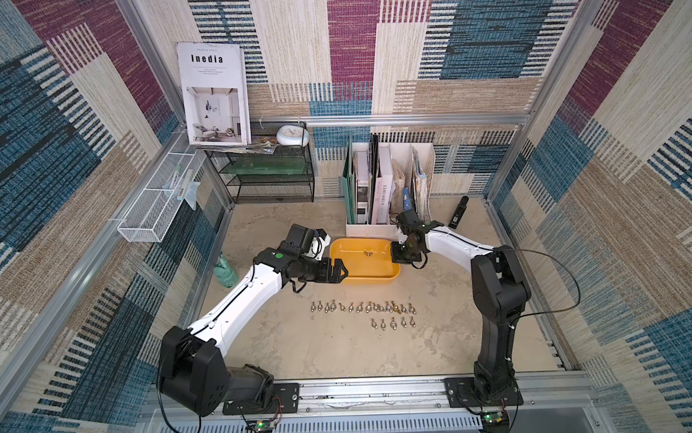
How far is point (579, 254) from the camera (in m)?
0.793
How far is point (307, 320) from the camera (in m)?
0.898
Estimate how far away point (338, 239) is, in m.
0.984
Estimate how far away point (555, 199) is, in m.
0.880
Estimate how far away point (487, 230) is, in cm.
113.1
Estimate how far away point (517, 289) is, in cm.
53.9
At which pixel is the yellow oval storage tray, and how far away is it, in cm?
(368, 257), 103.5 cm
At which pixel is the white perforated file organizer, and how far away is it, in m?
(391, 180), 0.944 m
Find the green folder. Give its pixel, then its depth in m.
(349, 178), 0.865 m
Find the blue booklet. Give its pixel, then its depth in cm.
(406, 192), 101.4 cm
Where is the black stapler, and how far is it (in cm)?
(460, 211), 113.8 cm
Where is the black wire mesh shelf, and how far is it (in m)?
(285, 174), 0.947 m
